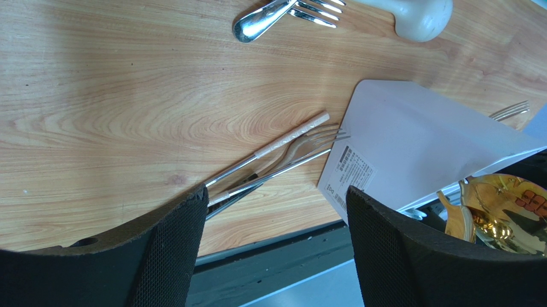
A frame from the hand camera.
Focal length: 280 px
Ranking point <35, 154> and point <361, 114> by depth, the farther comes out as point <361, 114>.
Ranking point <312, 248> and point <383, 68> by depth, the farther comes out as point <312, 248>.
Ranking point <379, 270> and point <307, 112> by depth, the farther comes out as point <307, 112>.
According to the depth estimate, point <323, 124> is 28 centimetres from the camera.
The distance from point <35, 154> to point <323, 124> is 23 centimetres.
